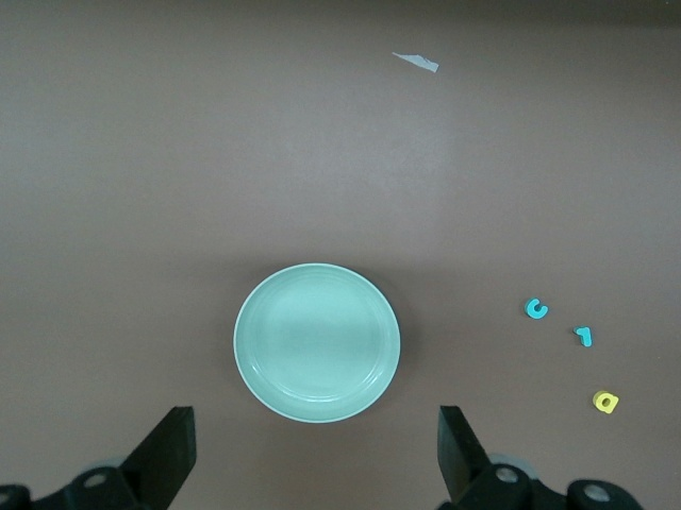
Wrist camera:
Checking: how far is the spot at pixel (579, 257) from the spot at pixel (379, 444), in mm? ~342 mm
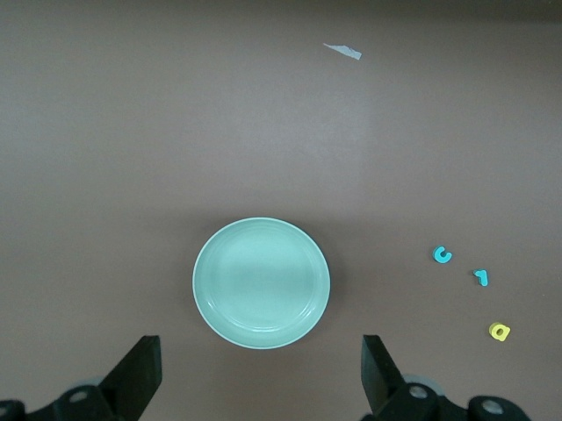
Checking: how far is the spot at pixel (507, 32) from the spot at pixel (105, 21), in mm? ~553 mm
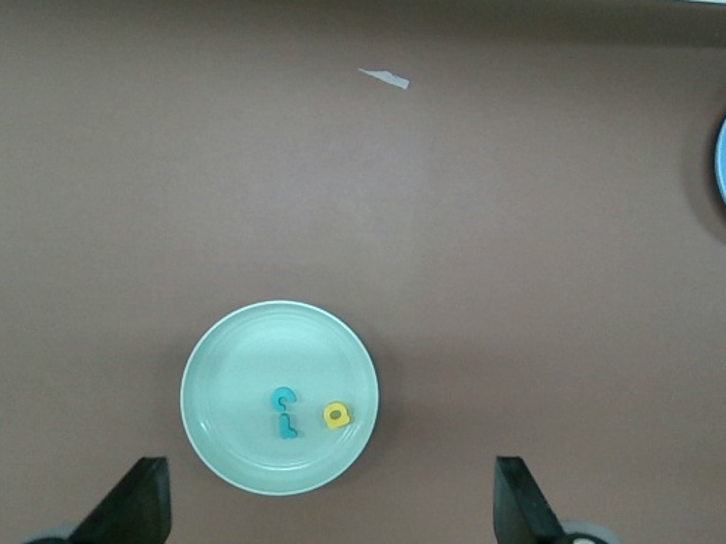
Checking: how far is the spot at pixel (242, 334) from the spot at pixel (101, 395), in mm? ~160 mm
